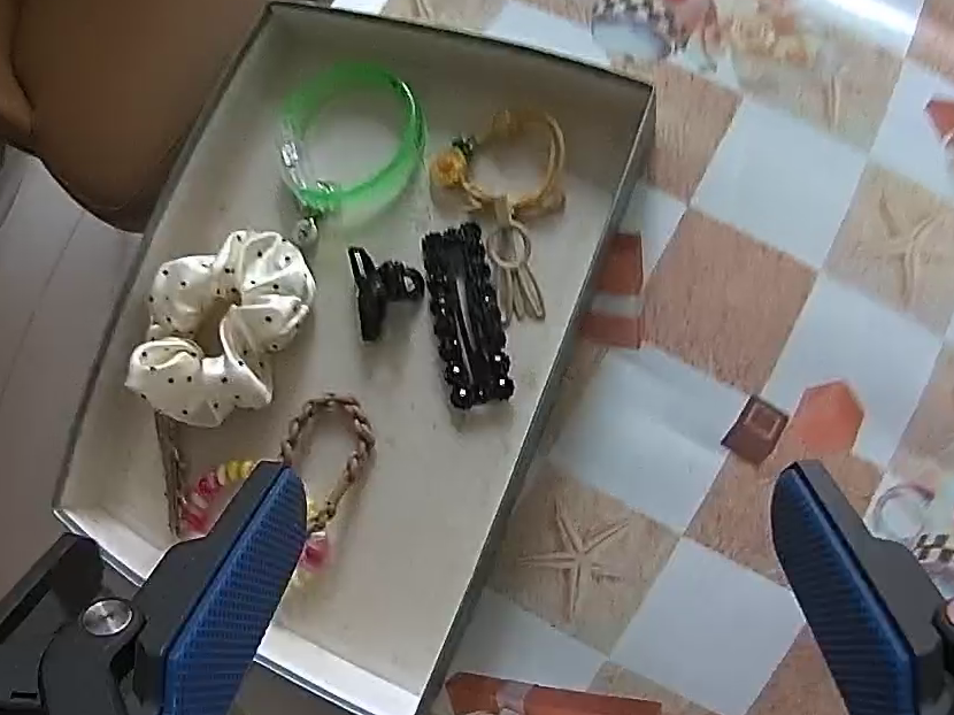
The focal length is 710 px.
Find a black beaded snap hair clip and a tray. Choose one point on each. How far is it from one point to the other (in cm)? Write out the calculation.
Black beaded snap hair clip: pixel (462, 298), depth ≈ 30.7 cm
Tray: pixel (367, 636), depth ≈ 28.2 cm
Gap across the image ≈ 15.6 cm
Depth gap = 30.7 - 28.2 = 2.5 cm
Total distance = √(gap across the image² + depth gap²) = √(15.6² + 2.5²) = 15.8 cm
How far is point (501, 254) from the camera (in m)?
0.314
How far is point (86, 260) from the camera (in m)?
1.038
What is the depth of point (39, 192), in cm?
109.4
